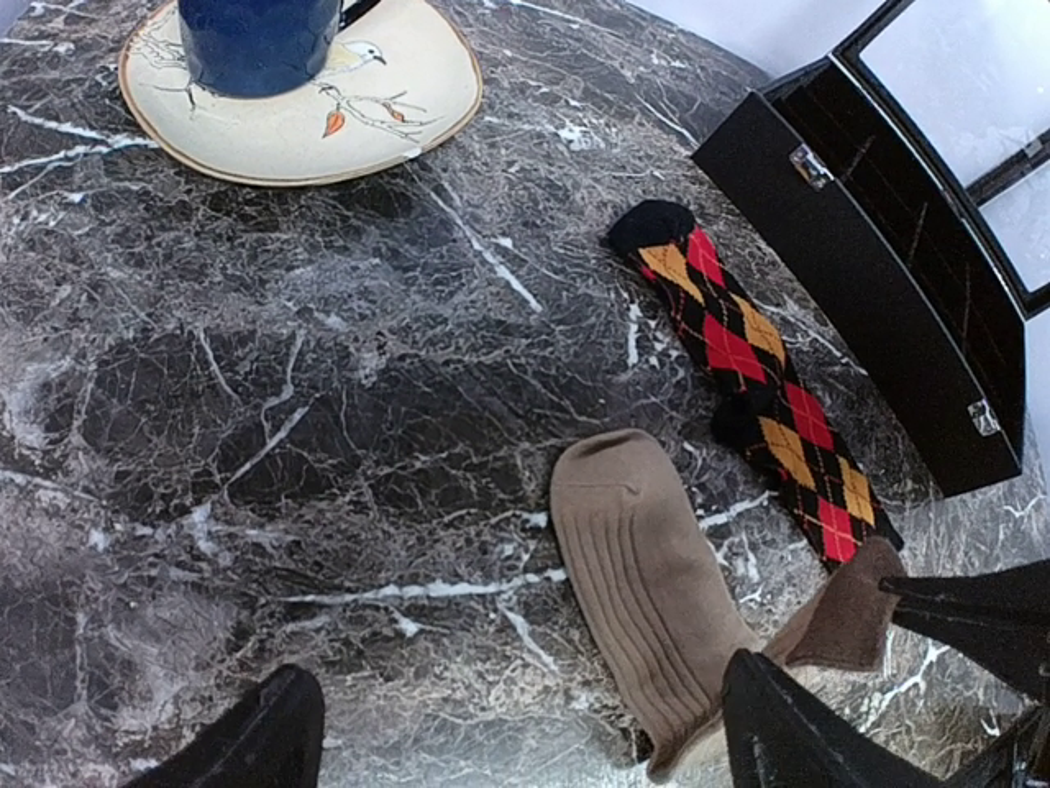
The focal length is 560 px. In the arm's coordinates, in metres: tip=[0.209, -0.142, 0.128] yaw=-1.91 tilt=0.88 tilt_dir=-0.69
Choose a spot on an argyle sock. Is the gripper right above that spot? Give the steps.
Argyle sock: pixel (771, 419)
Going straight down, the gripper lands at: (398, 651)
Offset right in the picture: about 0.204 m
Offset up in the picture: about 0.116 m
Picture right, in the arm's axes = (cos(yaw), sin(yaw)) = (cos(-1.91), sin(-1.91)) = (-0.333, -0.943)
Picture up, in the arm's axes = (-sin(yaw), cos(yaw)) = (0.943, -0.333)
Move = offset right * picture right + offset up * picture up = 0.204 * (-0.333, -0.943) + 0.116 * (0.943, -0.333) = (0.041, -0.231) m
Target = tip + move = (0.209, -0.142) + (0.041, -0.231) = (0.250, -0.373) m
Length of the move = sqrt(0.041^2 + (-0.231)^2) = 0.235 m
Lined up (within 0.02 m)? 0.235 >= 0.02, so no
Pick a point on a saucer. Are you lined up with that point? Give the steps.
Saucer: pixel (396, 89)
Going straight down, the gripper lands at: (398, 651)
Offset right in the picture: about -0.028 m
Offset up in the picture: about 0.280 m
Picture right, in the arm's axes = (cos(yaw), sin(yaw)) = (cos(-1.91), sin(-1.91)) = (-0.333, -0.943)
Picture up, in the arm's axes = (-sin(yaw), cos(yaw)) = (0.943, -0.333)
Move = offset right * picture right + offset up * picture up = -0.028 * (-0.333, -0.943) + 0.280 * (0.943, -0.333) = (0.273, -0.067) m
Target = tip + move = (0.209, -0.142) + (0.273, -0.067) = (0.482, -0.209) m
Length of the move = sqrt(0.273^2 + (-0.067)^2) = 0.281 m
Lined up (within 0.02 m)? 0.281 >= 0.02, so no
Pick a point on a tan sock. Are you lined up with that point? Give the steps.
Tan sock: pixel (665, 623)
Going straight down, the gripper lands at: (398, 651)
Offset right in the picture: about 0.118 m
Offset up in the picture: about 0.009 m
Picture right, in the arm's axes = (cos(yaw), sin(yaw)) = (cos(-1.91), sin(-1.91)) = (-0.333, -0.943)
Picture up, in the arm's axes = (-sin(yaw), cos(yaw)) = (0.943, -0.333)
Move = offset right * picture right + offset up * picture up = 0.118 * (-0.333, -0.943) + 0.009 * (0.943, -0.333) = (-0.031, -0.114) m
Target = tip + move = (0.209, -0.142) + (-0.031, -0.114) = (0.178, -0.256) m
Length of the move = sqrt((-0.031)^2 + (-0.114)^2) = 0.118 m
Lined up (within 0.02 m)? 0.118 >= 0.02, so no
